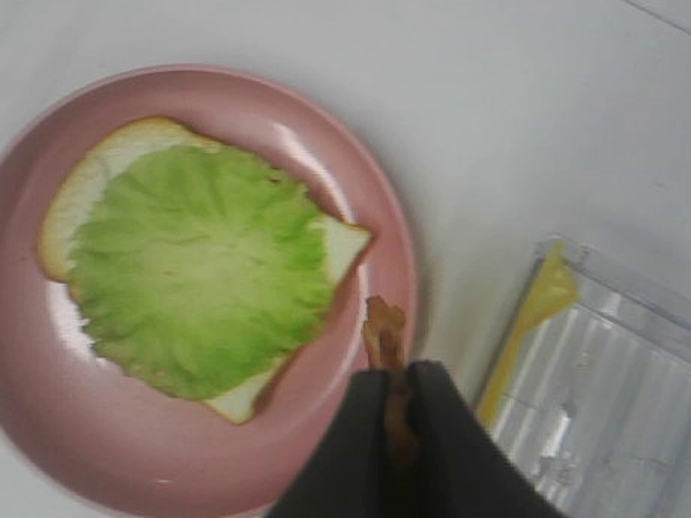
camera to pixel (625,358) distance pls Roughly 37.8 centimetres from the viewpoint.
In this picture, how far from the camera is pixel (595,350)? Depth: 37.8 centimetres.
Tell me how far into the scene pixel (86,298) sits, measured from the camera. 34.4 centimetres.
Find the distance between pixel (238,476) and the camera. Its depth is about 35.7 centimetres.
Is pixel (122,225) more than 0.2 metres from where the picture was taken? yes
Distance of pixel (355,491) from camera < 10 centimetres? yes
